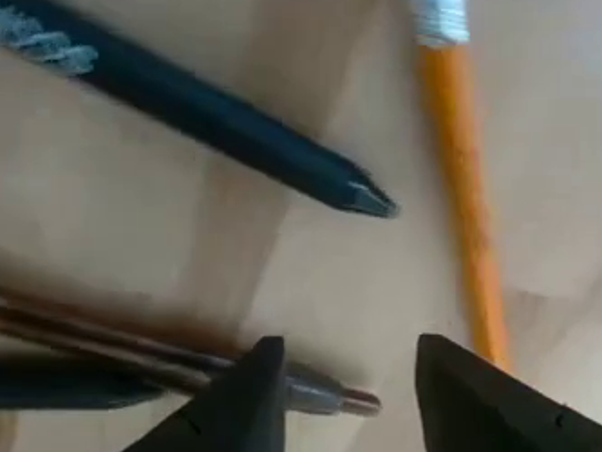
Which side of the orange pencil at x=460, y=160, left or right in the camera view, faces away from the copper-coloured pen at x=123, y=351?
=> right
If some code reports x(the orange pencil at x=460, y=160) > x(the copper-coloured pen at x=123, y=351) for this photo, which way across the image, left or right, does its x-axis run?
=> right
